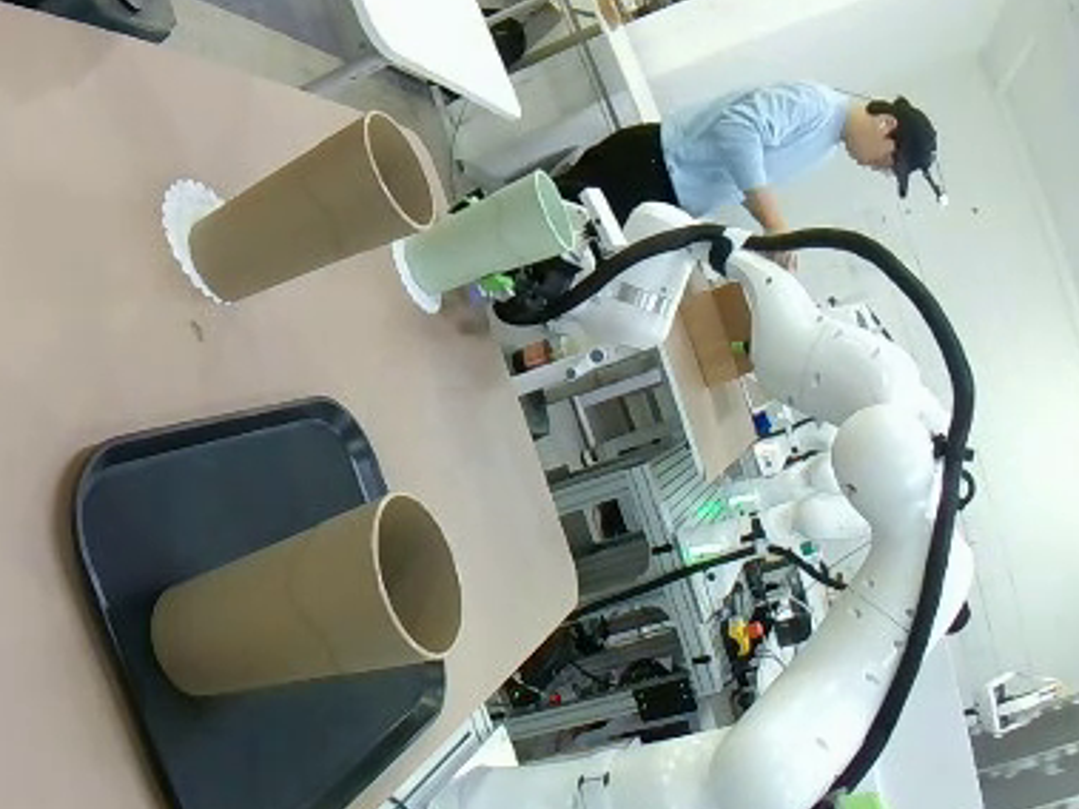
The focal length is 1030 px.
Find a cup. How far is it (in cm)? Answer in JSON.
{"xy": [360, 593], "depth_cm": 48.6}
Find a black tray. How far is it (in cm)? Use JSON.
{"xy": [263, 764], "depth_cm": 61.3}
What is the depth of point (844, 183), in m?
5.227
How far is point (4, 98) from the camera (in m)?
0.540
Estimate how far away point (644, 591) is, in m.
2.502
